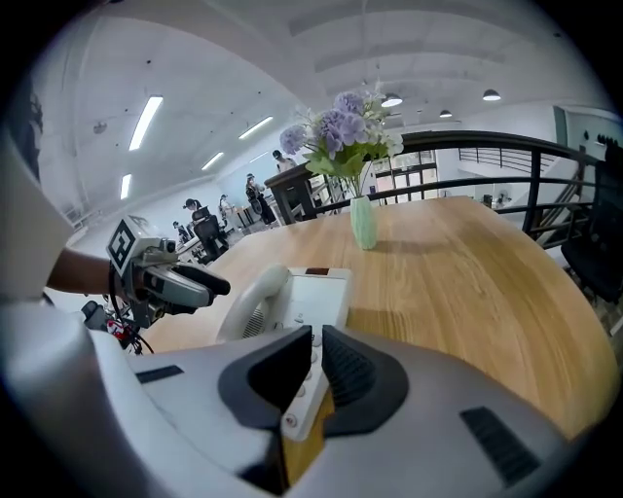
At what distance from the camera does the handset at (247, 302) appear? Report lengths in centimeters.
19.8 cm
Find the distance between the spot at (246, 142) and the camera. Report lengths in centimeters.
416.2 cm
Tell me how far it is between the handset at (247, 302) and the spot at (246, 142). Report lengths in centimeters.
599.0 cm
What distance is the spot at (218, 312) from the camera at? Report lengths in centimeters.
32.7 cm
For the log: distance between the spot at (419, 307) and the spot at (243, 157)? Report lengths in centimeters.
610.2 cm
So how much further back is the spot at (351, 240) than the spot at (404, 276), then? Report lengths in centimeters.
16.8 cm
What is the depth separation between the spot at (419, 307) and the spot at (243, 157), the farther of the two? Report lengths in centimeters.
425.4 cm
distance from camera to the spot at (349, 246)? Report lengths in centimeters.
38.2 cm
